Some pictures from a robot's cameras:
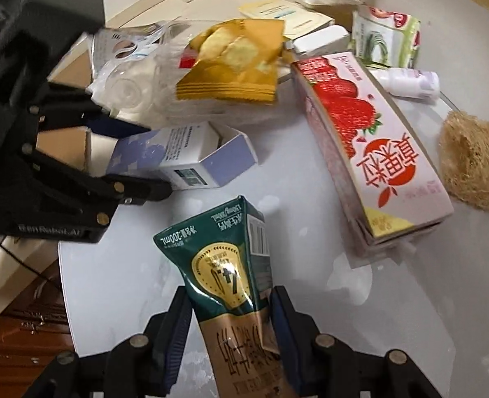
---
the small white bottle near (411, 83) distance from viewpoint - 0.161 m
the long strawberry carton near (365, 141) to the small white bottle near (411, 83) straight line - 0.106 m
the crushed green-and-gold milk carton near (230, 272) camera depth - 0.107 m
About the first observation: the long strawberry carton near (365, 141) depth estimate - 0.125 m
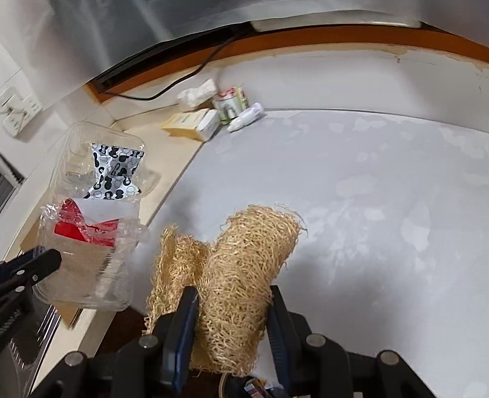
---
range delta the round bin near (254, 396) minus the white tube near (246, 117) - 0.237 m
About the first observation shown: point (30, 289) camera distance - 0.288 m
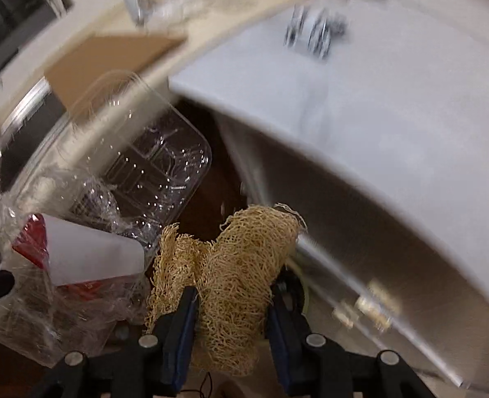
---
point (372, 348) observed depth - 0.644 m
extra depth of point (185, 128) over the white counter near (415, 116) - 0.157 m
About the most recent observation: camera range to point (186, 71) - 0.225 m
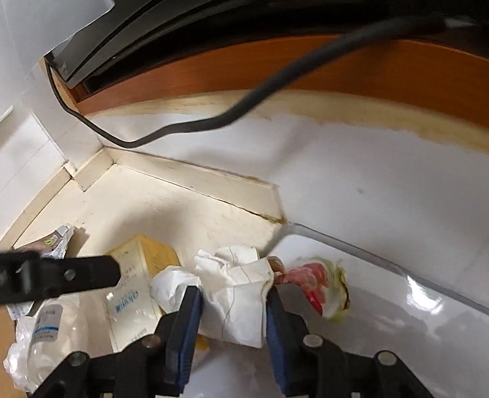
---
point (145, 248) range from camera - 0.180 m
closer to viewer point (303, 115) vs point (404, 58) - Point (404, 58)
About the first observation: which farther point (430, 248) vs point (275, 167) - Point (275, 167)
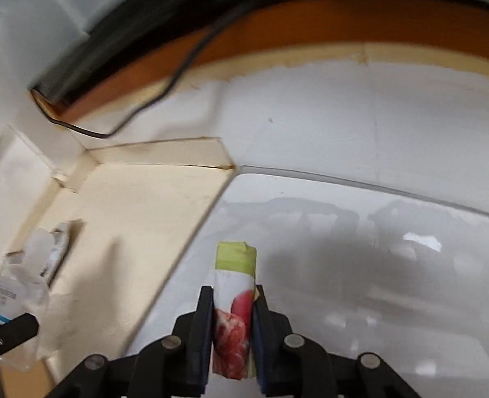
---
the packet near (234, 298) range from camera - 0.098 m
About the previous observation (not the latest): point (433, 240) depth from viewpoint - 0.130 m
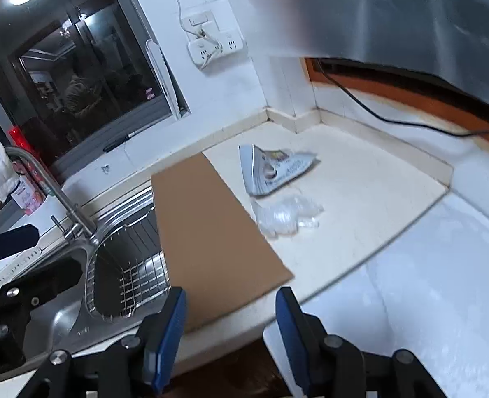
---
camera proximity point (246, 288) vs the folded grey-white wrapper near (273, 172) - Point (246, 288)
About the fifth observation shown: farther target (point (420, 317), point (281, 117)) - Point (281, 117)
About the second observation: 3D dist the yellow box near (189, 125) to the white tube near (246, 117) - 0.101 m
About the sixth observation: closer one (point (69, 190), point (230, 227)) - Point (230, 227)
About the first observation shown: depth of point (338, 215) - 0.152 m
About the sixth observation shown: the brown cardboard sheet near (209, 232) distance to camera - 0.423 m
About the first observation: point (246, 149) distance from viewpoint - 0.169 m
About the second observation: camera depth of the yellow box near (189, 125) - 0.434 m
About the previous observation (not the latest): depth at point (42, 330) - 0.195 m
